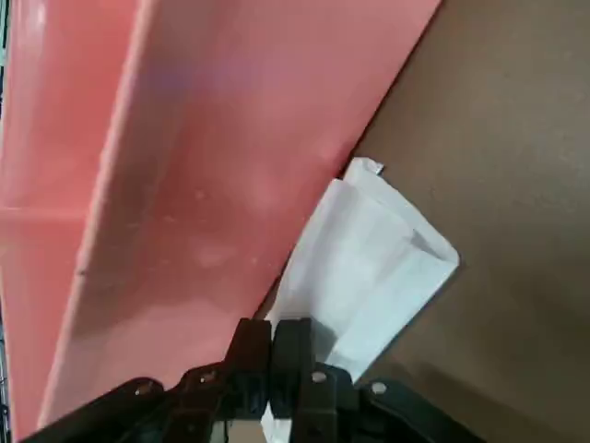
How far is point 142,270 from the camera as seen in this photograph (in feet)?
0.406

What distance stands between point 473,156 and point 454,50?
4.0cm

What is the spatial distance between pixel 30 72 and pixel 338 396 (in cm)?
30.8

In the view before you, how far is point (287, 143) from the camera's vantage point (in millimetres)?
129

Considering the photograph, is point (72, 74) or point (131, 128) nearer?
point (131, 128)

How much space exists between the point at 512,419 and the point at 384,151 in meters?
0.105

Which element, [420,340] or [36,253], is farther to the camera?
[36,253]

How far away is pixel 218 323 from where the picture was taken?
183 millimetres

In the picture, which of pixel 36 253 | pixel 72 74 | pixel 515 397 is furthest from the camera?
pixel 36 253

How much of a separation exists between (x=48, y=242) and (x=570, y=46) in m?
0.368

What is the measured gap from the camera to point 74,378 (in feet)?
0.454

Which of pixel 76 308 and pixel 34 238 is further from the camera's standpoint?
pixel 34 238

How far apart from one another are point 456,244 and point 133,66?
114 mm

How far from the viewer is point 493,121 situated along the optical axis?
11.9cm

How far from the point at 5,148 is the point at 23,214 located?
0.208ft

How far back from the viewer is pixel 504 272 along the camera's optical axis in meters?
0.116

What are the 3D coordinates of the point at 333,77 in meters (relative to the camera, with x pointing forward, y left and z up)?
(0.122, -0.012, 0.051)

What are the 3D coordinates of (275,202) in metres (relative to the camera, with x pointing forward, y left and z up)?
(0.146, 0.009, 0.009)

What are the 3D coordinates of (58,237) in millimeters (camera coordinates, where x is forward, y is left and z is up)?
(318, 215, -11)

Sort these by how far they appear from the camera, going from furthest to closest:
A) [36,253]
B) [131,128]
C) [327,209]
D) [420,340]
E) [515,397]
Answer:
1. [36,253]
2. [327,209]
3. [420,340]
4. [515,397]
5. [131,128]

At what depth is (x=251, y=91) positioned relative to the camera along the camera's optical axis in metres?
0.105

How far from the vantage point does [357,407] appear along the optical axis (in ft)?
0.307

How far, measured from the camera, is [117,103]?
8.5 centimetres
